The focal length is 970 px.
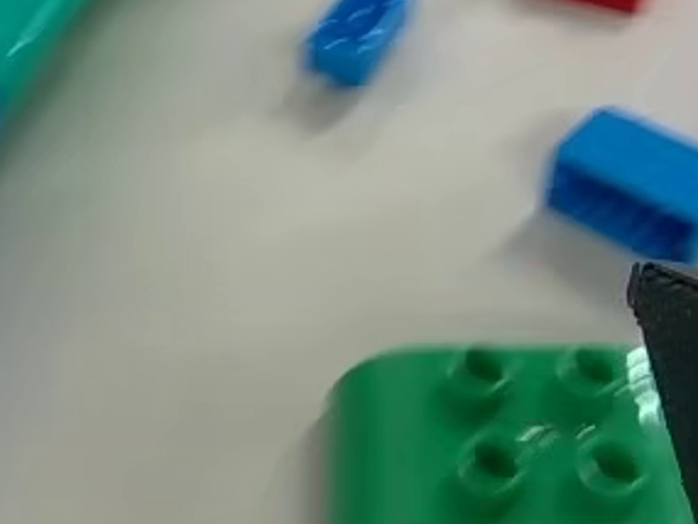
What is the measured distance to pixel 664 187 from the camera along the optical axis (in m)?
0.187

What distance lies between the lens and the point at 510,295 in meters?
0.181

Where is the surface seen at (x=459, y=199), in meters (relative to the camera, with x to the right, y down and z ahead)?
(0.022, -0.013, 0.200)

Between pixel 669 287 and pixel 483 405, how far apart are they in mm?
49

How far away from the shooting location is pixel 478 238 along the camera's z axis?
0.630 feet

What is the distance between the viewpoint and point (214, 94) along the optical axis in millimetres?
227

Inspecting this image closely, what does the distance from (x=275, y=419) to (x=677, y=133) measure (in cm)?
11.0

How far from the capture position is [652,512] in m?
0.133

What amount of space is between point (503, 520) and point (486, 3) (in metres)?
0.156

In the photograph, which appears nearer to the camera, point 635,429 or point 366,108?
point 635,429

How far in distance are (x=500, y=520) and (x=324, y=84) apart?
12.5 centimetres

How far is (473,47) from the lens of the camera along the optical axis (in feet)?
0.780

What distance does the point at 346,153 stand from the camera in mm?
211

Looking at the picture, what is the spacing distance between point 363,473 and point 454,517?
0.016 meters

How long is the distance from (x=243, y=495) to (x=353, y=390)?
0.024 m

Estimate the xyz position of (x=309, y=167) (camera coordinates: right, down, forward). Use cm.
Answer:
(-0.9, -2.0, 20.7)

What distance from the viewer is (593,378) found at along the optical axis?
147 millimetres

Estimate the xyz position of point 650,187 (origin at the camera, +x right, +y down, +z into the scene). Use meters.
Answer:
(0.056, -0.014, 0.187)

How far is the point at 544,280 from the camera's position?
0.605ft

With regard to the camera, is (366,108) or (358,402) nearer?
(358,402)
